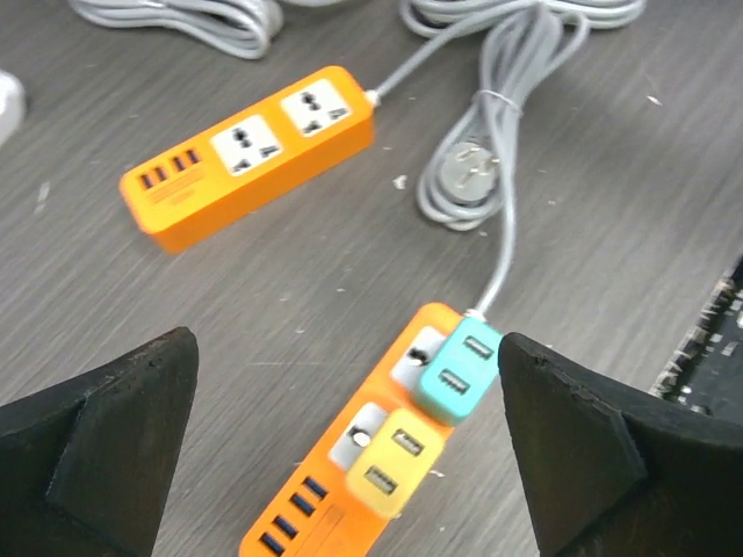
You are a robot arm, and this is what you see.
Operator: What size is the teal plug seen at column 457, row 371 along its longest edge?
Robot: 0.044 meters
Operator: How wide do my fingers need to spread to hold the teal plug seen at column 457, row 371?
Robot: 0.025 meters
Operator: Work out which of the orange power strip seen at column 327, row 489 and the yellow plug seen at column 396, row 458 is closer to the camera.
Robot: the yellow plug
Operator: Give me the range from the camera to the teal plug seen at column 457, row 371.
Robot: 0.206 meters
